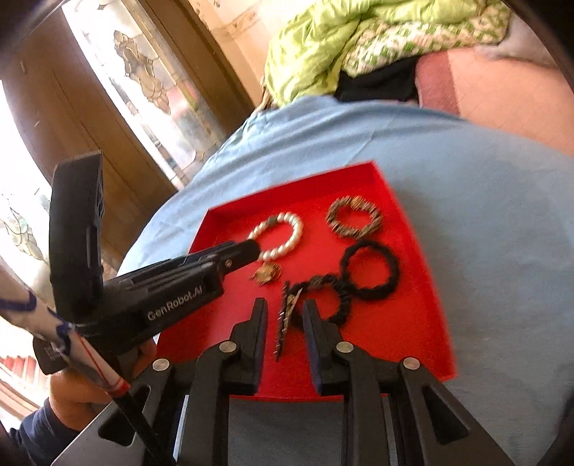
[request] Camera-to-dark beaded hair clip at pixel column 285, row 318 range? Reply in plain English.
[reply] It's about 0.172m away.
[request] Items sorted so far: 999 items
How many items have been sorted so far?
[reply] 999 items
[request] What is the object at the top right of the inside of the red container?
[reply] It is a patterned ring-shaped hair tie or bracelet in brown and cream.
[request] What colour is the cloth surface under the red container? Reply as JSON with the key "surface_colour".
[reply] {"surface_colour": "blue"}
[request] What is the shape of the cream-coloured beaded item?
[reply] A ring with a gap
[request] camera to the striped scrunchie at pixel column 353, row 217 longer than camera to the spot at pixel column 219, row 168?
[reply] no
